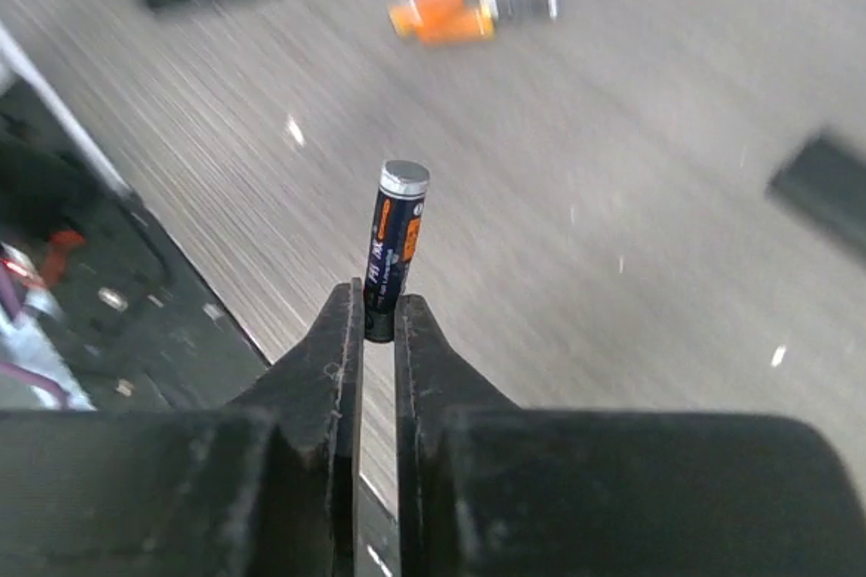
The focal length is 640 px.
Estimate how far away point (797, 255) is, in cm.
29.9
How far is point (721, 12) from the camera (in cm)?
32.8
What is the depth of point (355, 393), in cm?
8.6
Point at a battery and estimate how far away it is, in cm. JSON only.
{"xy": [405, 175], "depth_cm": 12.1}
